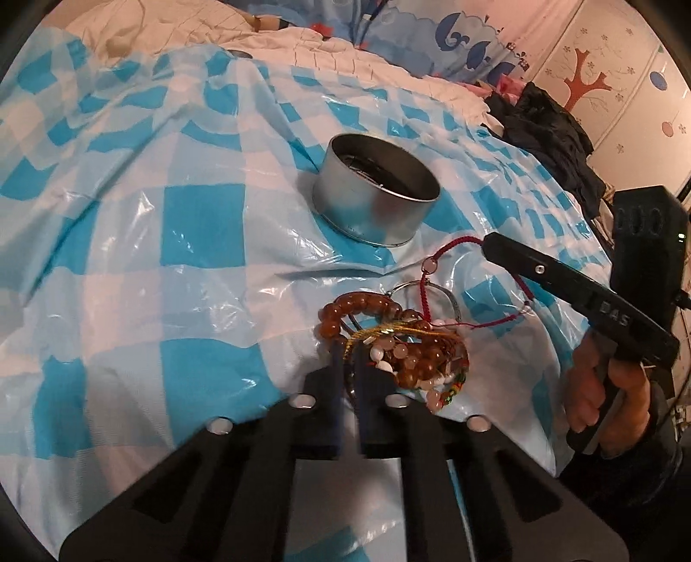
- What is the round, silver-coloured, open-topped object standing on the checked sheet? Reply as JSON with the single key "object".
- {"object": "metal tin"}
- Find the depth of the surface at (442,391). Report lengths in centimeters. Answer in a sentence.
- The surface at (442,391) has a depth from the camera of 13.8 cm.
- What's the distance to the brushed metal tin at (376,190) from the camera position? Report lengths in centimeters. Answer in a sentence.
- In camera coordinates, the brushed metal tin at (376,190) has a depth of 16.8 cm.
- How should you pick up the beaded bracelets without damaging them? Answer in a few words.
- Grip gently, and avoid snagging the cords.
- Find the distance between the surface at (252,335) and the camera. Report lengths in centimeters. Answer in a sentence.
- The range from the camera to the surface at (252,335) is 13.6 cm.
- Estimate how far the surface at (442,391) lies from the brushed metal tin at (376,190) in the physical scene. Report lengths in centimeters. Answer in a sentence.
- The distance of the brushed metal tin at (376,190) from the surface at (442,391) is about 13.2 cm.
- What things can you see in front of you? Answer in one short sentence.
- I can see a pile of beaded bracelets, a red cord and an open metal tin on a blue and white checked sheet, with a hand holding a black device at the right.
